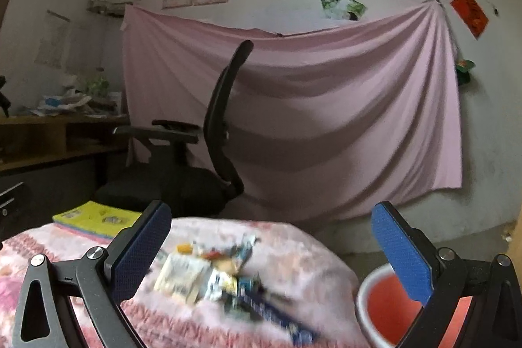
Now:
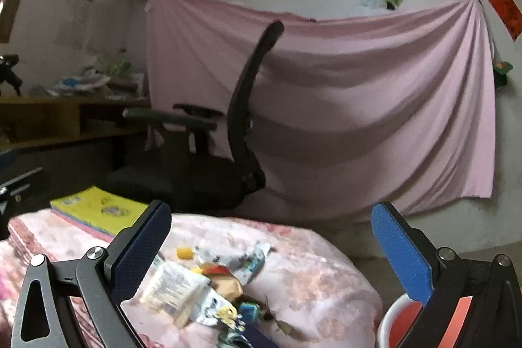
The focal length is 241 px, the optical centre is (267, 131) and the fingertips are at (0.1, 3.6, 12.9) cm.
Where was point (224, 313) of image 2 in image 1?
[227, 285]
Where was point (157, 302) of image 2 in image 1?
[169, 286]
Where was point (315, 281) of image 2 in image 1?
[296, 261]
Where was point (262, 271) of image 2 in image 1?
[251, 257]
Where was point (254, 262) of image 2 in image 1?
[244, 251]
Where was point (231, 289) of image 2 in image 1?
[229, 268]
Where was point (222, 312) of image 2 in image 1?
[225, 284]
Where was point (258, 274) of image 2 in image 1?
[248, 260]
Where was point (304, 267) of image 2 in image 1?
[285, 252]
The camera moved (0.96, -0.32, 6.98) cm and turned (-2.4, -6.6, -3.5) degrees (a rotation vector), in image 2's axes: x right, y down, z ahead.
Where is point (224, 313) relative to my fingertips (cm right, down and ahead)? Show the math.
Same point in image 1: (227, 285)
Lens distortion: too large to triangulate
Depth: about 16.9 cm
Right of the camera: about -3.9 cm
Down from the camera: about 16.4 cm
From the fingertips = (right, down, depth) - fingertips = (-3.9, 16.4, 16.9) - (0.1, 3.6, 12.9) = (-4.0, 12.8, 4.0) cm
Between the fingers? no
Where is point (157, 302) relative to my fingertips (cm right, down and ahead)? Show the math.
Same point in image 1: (169, 286)
Lens distortion: too large to triangulate
Depth: about 18.6 cm
Right of the camera: about -11.7 cm
Down from the camera: about 18.0 cm
From the fingertips = (right, down, depth) - fingertips = (-11.7, 18.0, 18.6) - (0.1, 3.6, 12.9) = (-11.8, 14.4, 5.7) cm
Between the fingers? no
